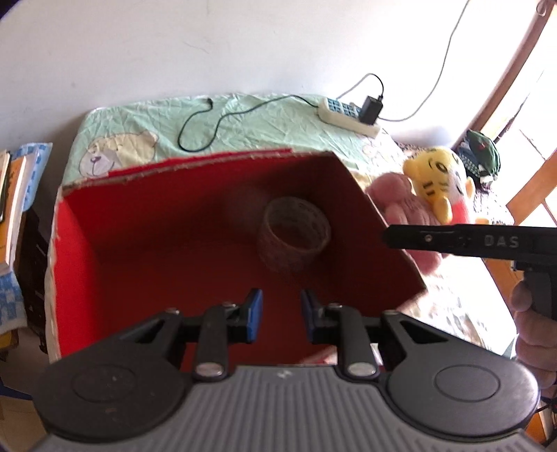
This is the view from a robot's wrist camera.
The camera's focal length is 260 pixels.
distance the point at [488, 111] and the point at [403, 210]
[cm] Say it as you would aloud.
one hundred thirty-six centimetres
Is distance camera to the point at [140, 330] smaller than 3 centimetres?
no
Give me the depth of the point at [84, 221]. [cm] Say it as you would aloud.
twenty centimetres
